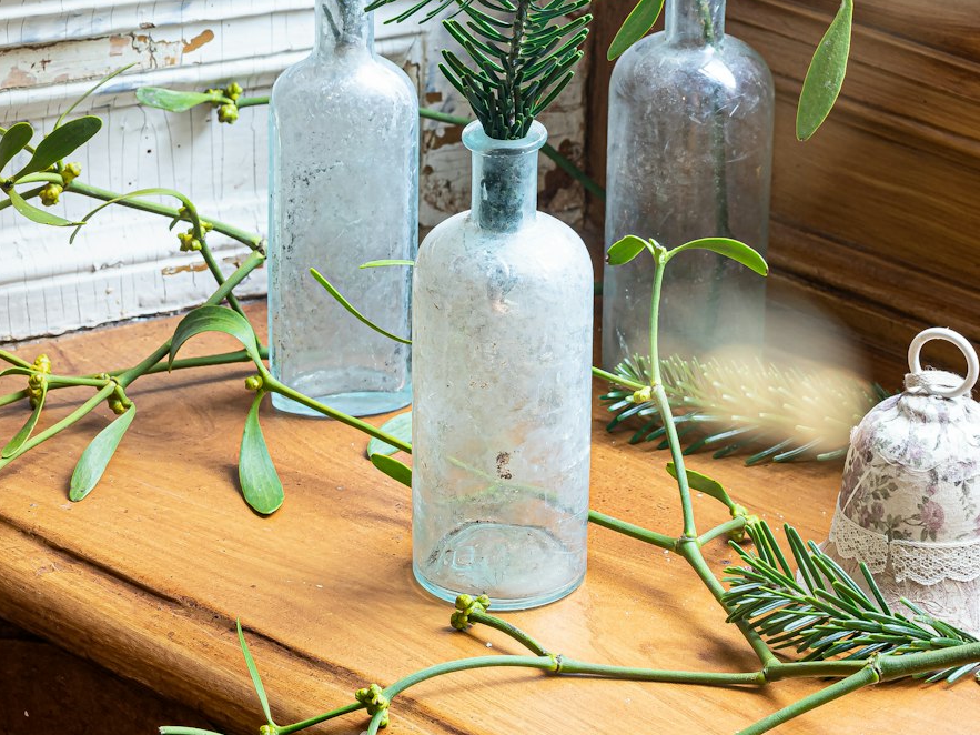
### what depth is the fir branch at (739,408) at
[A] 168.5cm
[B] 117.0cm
[B]

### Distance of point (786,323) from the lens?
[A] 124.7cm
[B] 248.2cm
[A]

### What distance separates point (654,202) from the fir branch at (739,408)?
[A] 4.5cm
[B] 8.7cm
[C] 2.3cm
[B]

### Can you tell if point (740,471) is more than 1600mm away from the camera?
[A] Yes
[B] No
[B]

